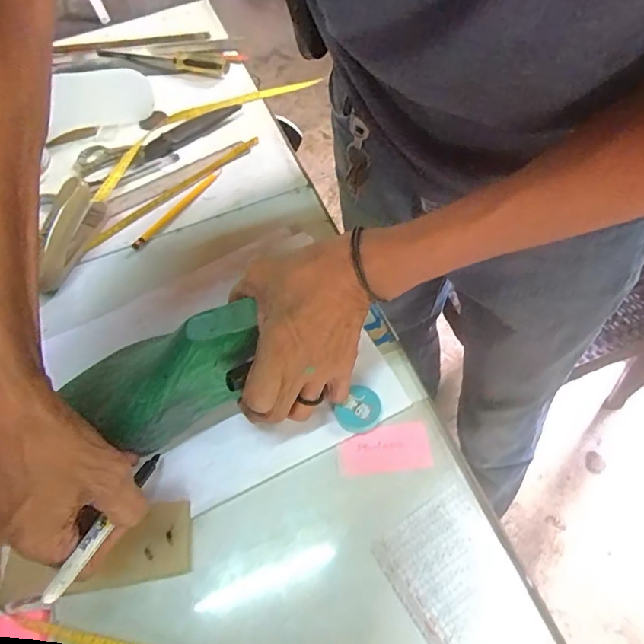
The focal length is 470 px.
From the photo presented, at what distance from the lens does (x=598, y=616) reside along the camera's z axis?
3.042 feet

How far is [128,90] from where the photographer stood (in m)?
0.63

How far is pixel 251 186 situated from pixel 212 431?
11.84 inches

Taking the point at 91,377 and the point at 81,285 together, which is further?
the point at 81,285

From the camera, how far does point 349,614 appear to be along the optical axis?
330 millimetres

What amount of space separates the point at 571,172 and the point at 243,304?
0.746 ft

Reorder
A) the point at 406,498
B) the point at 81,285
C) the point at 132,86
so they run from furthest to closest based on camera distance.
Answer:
the point at 132,86
the point at 81,285
the point at 406,498

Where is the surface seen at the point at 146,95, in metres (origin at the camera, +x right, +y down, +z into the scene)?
(-0.241, -0.311, 0.649)

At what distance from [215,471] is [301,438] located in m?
0.07

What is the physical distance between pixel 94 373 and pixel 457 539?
1.062ft

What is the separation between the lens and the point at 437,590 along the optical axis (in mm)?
335

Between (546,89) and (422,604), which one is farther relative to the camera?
(422,604)

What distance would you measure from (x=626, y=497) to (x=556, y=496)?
147 mm

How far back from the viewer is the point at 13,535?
10.87 inches

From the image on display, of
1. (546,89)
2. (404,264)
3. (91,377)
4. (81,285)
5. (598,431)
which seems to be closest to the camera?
(546,89)

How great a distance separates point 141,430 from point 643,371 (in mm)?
984

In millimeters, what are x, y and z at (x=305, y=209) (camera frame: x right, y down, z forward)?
(-18, -126, 531)

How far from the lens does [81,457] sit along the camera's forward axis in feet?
0.92

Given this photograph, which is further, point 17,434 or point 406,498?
point 406,498

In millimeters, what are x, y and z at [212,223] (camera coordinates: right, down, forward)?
(-125, -112, 540)

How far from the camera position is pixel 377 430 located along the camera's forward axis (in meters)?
0.40

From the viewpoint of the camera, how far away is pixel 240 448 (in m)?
0.39

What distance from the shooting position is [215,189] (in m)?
0.57
